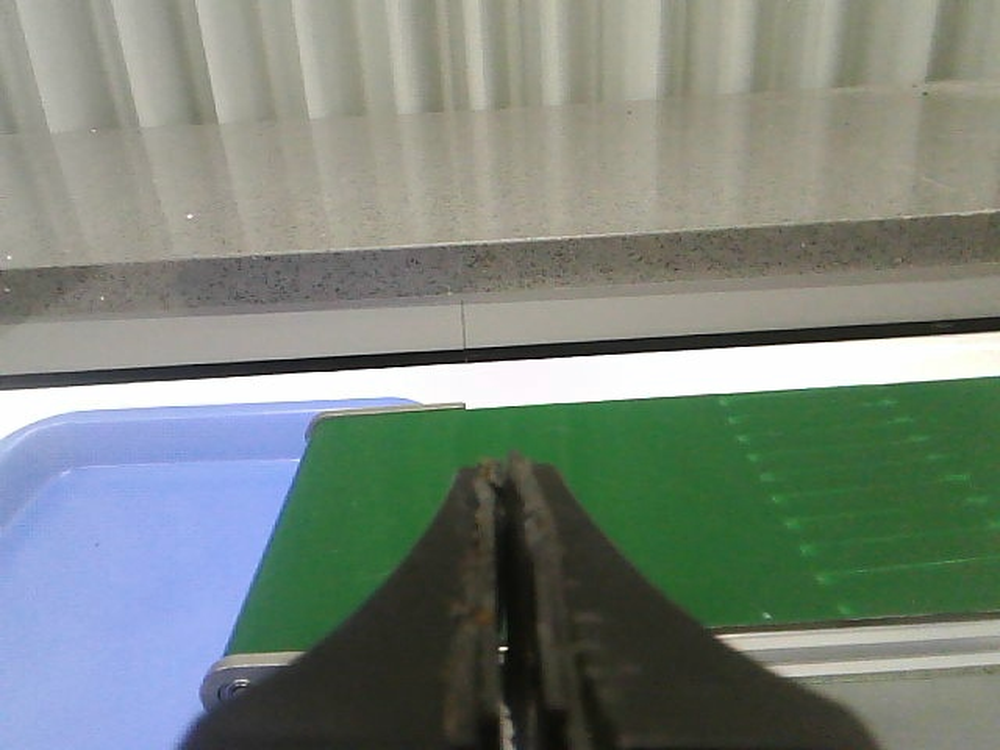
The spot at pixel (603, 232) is 90 mm above the work surface.
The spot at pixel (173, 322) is 46 mm above the work surface.
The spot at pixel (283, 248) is 94 mm above the work surface.
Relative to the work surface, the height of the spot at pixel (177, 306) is 58 mm.
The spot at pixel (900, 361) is 0 mm above the work surface.
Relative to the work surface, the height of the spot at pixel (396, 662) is 170 mm.
